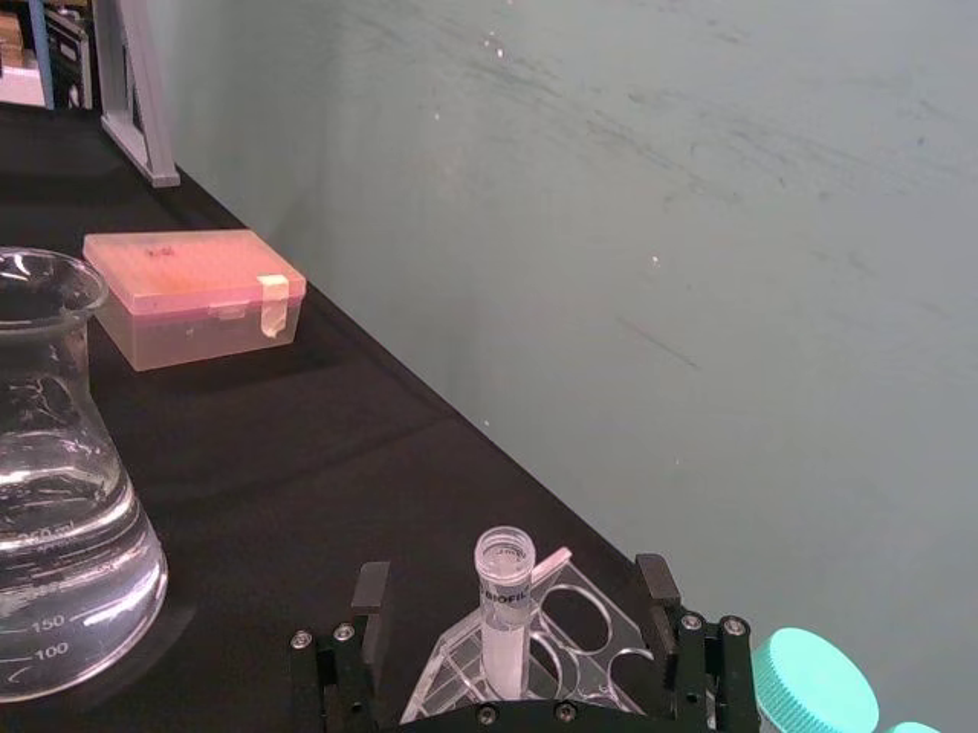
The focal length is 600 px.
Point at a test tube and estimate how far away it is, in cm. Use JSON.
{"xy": [505, 550], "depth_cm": 18.6}
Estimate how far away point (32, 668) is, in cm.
20.9
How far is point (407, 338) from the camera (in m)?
1.015
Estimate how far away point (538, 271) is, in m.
0.806
